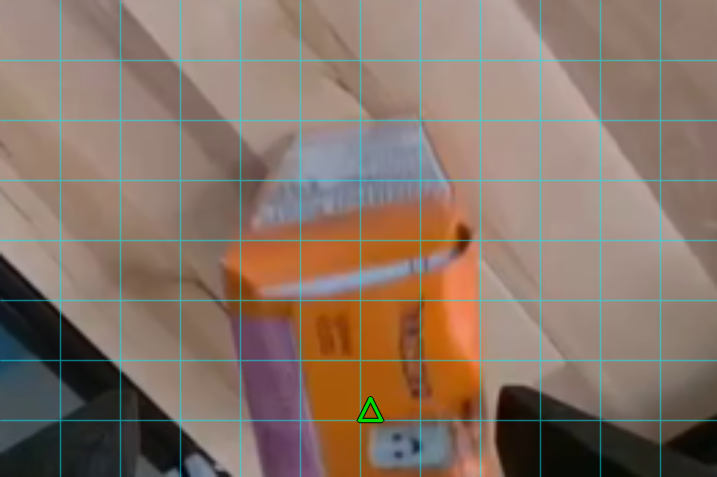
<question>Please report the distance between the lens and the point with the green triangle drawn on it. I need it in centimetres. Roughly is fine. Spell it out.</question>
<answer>Eleven centimetres.</answer>
